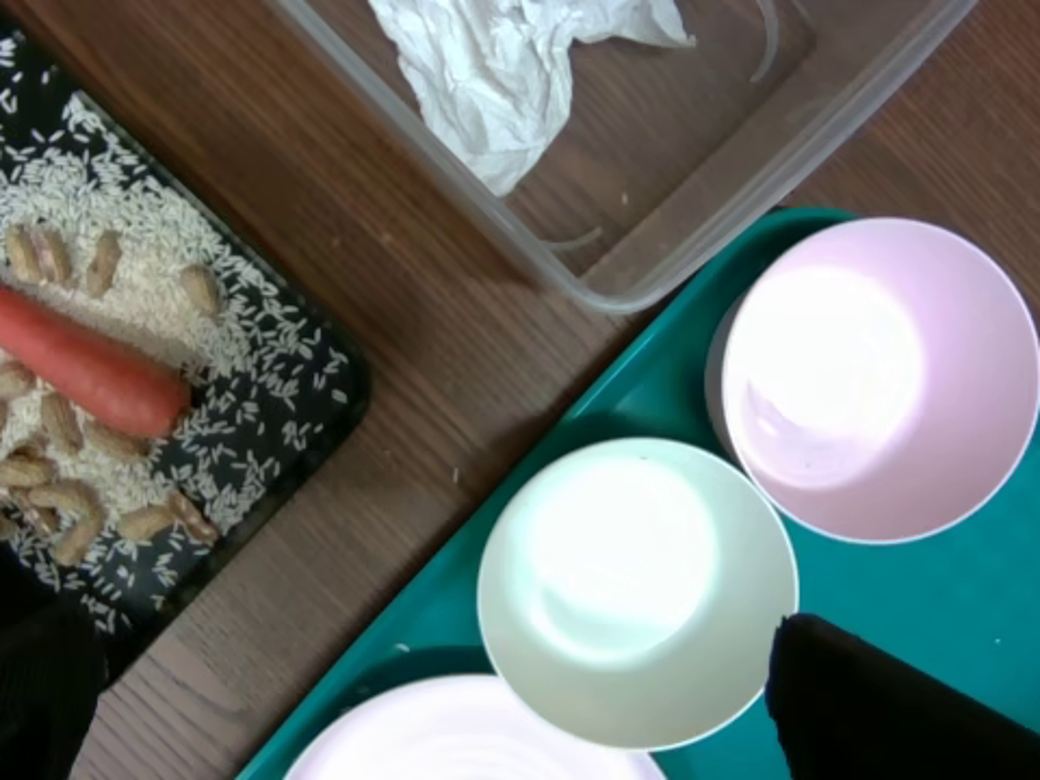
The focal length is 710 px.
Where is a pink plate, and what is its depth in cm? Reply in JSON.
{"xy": [447, 729], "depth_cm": 30.5}
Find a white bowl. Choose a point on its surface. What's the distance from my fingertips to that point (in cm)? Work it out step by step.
Where the fingertips would meet: pixel (430, 640), depth ~ 9.5 cm
White bowl: pixel (640, 564), depth ~ 29.6 cm
Ahead = object depth - fingertip depth = 29.6 - 9.5 = 20.1 cm
Right of the fingertips ~ 8.6 cm
Down from the fingertips ~ 3.9 cm
Distance = sqrt(ahead**2 + right**2 + down**2) = sqrt(20.1**2 + 8.6**2 + 3.9**2) = 22.2 cm
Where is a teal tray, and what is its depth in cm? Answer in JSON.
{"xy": [991, 603], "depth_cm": 30.7}
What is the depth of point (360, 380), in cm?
30.0
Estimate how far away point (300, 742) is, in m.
0.308
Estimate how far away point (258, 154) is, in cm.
29.7
